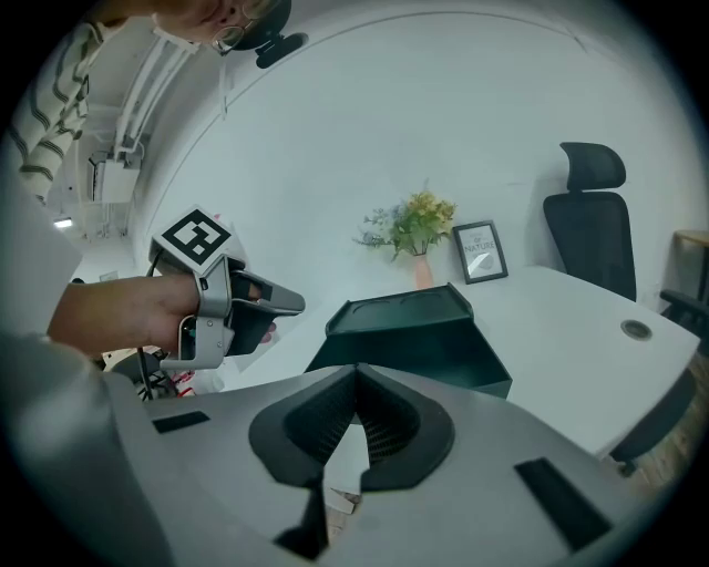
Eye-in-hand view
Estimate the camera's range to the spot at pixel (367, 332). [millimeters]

264 mm

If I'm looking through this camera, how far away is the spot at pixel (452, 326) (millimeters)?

220 mm

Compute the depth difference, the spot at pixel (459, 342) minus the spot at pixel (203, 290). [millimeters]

100 mm

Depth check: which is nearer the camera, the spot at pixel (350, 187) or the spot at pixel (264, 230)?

the spot at pixel (350, 187)

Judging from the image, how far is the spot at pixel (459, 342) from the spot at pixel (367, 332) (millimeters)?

143 mm

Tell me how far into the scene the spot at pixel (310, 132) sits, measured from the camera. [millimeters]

568 mm

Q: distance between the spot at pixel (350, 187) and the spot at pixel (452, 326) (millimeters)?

590 mm

